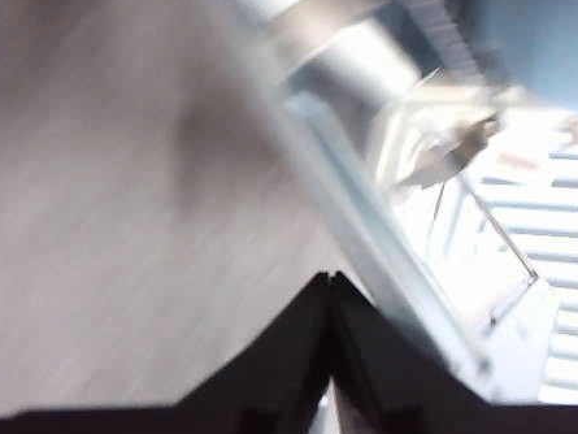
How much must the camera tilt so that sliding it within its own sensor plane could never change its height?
63 deg
